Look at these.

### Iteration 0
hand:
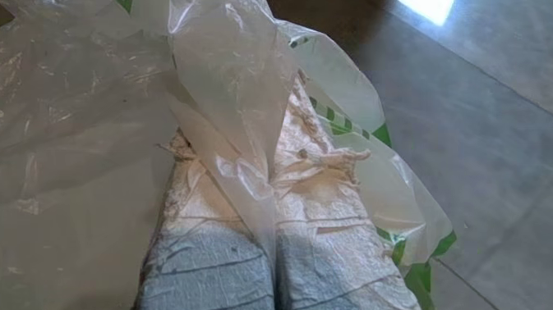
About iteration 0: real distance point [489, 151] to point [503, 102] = 4.6 inches

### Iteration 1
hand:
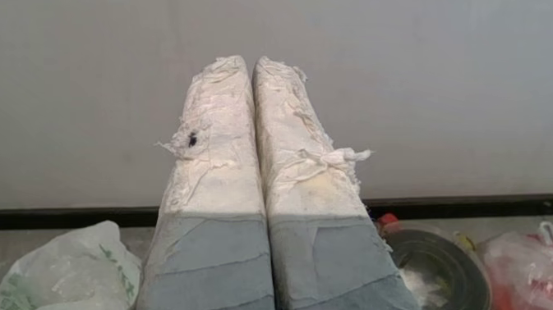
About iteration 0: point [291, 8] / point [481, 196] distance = 20.5 inches
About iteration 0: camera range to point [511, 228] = 33.7 inches
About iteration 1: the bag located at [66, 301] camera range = 24.8 inches
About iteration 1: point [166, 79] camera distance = 26.7 inches
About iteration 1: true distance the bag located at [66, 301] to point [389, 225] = 18.3 inches
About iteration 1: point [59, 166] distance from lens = 31.1 inches
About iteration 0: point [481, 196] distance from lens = 34.8 inches
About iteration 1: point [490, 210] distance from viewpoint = 37.2 inches
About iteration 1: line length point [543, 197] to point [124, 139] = 27.0 inches
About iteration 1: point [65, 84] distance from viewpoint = 26.4 inches
